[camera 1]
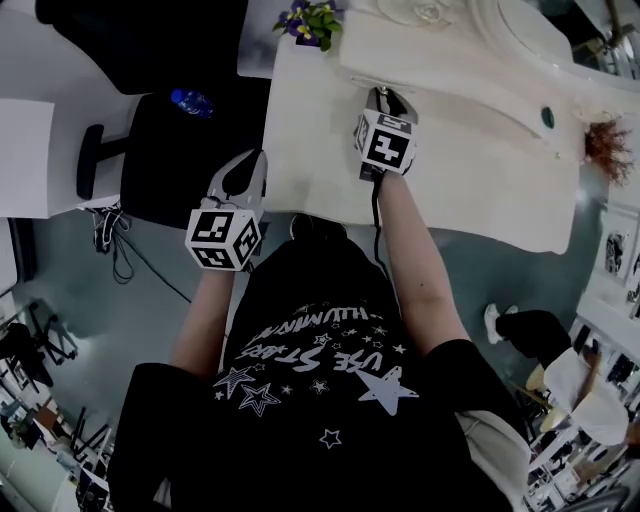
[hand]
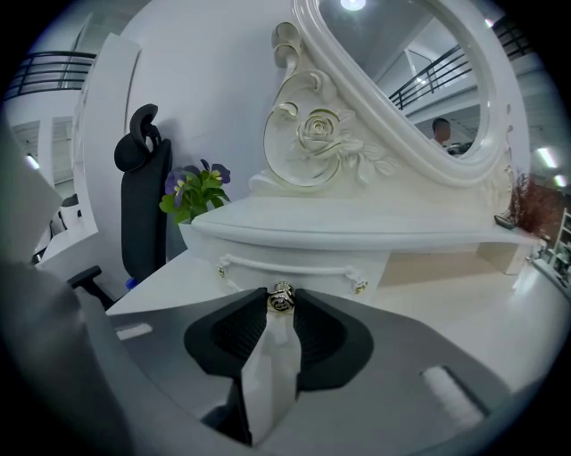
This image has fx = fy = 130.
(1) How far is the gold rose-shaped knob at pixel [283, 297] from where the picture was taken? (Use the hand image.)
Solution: 0.084 m
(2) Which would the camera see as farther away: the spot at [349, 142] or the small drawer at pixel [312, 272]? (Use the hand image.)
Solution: the spot at [349, 142]
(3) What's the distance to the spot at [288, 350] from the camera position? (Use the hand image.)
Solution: 0.088 m
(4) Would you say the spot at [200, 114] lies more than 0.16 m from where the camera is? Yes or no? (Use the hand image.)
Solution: yes
